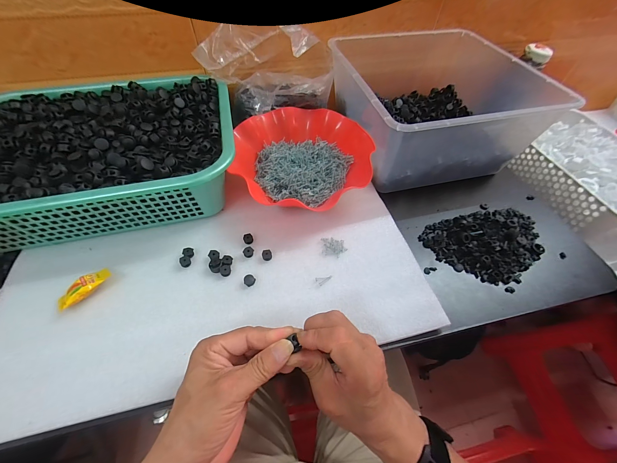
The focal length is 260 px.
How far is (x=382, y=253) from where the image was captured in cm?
35.8

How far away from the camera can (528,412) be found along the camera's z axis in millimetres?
852

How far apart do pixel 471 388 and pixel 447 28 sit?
1.090m

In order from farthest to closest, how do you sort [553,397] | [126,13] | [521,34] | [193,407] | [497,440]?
[497,440] > [553,397] > [521,34] > [126,13] > [193,407]

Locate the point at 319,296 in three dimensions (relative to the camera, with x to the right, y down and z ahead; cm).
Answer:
(1.3, 8.1, 32.7)

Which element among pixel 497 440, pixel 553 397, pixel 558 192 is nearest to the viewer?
pixel 558 192

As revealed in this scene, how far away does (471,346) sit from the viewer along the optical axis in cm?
75.5

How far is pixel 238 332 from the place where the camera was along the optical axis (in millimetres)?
240

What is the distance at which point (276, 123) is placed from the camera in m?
0.464

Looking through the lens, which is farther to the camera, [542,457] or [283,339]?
[542,457]

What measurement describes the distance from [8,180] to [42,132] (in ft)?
0.282

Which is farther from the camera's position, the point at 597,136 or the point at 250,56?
the point at 597,136

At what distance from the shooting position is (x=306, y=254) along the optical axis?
36.0cm

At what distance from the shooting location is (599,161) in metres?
0.469

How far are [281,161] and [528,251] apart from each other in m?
0.391

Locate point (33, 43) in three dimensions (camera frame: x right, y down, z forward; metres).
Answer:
(-0.418, -0.286, 0.397)

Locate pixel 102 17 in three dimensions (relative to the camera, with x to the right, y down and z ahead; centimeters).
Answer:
(-30.8, -32.0, 39.0)

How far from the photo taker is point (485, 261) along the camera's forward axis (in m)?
0.353

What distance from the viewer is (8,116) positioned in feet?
1.285

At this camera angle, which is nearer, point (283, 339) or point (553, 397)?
point (283, 339)

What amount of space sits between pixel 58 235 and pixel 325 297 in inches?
14.17

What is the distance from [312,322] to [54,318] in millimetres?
304

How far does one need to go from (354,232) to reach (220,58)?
0.365 meters
